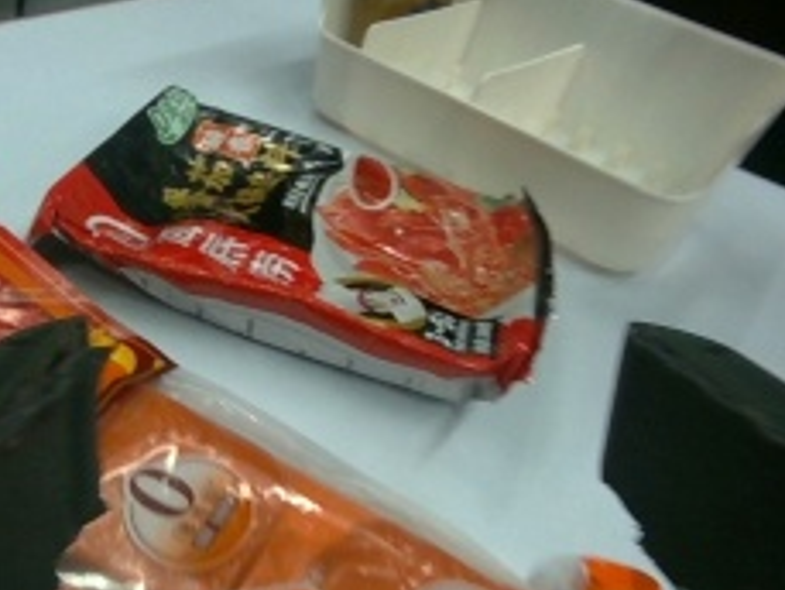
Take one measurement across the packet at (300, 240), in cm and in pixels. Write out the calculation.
Physical size ≈ 19.2 cm
Edge pixels: (74, 170), (545, 317)
Size in the image = √((545 − 74)² + (317 − 170)²) = 493 px
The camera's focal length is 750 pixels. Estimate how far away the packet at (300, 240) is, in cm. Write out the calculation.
Distance from the camera = focal length × physical size ÷ size in the image = 750 × 19.2 ÷ 493 = 29.2 cm
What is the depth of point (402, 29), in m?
0.420
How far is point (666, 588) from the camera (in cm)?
23.7
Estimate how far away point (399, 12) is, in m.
0.433
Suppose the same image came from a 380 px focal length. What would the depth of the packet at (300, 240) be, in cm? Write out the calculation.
Distance from the camera = focal length × physical size ÷ size in the image = 380 × 19.2 ÷ 493 = 14.8 cm
